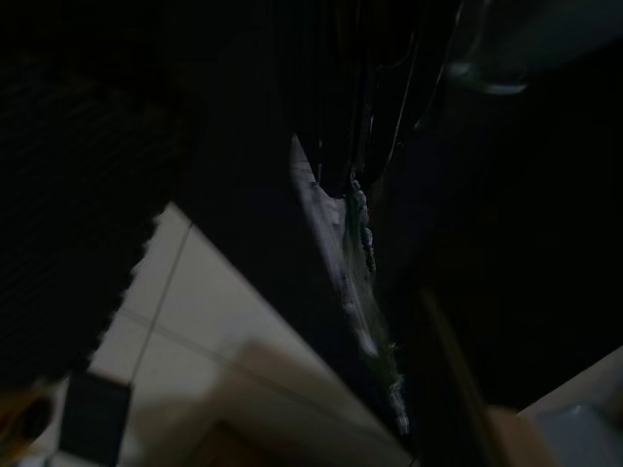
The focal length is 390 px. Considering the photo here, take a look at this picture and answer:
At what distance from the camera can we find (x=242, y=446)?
76.3 cm

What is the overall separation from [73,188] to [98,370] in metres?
0.463

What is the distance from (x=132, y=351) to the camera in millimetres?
803

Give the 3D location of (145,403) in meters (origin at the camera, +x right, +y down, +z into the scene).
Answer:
(-0.360, 0.350, 0.827)

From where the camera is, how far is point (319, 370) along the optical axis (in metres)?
0.764

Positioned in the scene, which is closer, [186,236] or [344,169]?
[344,169]

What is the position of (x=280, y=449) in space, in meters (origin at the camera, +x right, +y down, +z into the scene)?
(-0.068, 0.441, 0.815)

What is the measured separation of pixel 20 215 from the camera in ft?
1.705

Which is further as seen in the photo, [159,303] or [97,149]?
[159,303]

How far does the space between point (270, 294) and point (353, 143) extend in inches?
26.09

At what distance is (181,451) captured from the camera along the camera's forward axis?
2.759 ft

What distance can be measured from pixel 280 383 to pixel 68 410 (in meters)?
0.479

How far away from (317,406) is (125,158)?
22.93 inches

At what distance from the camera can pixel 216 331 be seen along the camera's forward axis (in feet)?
2.505

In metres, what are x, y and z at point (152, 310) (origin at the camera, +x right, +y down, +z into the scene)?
(-0.320, 0.140, 0.769)

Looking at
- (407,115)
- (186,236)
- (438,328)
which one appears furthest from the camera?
(186,236)

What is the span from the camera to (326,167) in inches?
3.45

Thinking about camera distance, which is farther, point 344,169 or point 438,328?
point 438,328

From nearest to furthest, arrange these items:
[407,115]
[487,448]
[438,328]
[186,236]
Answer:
[407,115] → [487,448] → [438,328] → [186,236]

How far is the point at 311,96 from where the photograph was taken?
0.072m

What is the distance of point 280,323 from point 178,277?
0.214 meters

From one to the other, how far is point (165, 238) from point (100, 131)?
23.5cm

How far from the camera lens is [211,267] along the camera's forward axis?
2.365ft
